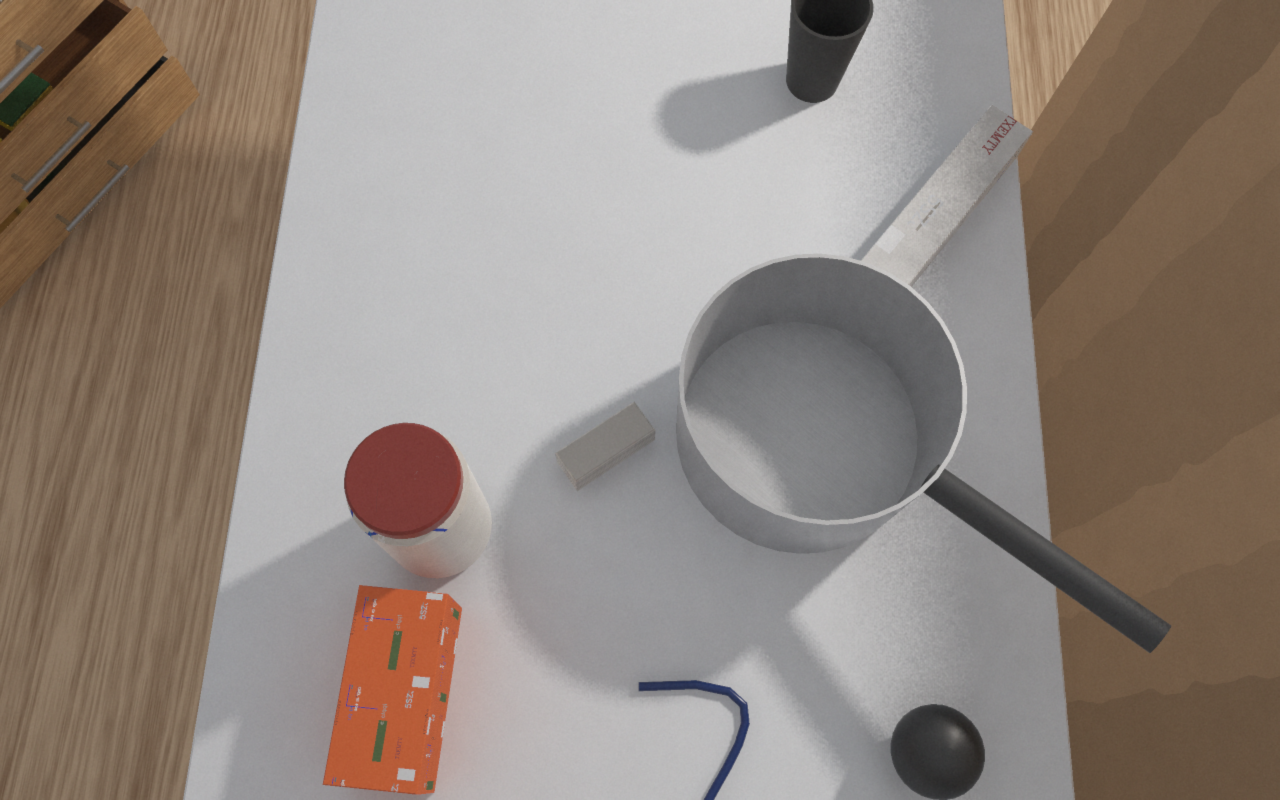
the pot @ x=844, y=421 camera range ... 851 millimetres
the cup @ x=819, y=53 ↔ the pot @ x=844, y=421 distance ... 302 millimetres
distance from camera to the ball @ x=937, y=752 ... 714 millimetres
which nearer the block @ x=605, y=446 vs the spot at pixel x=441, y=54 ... the block @ x=605, y=446
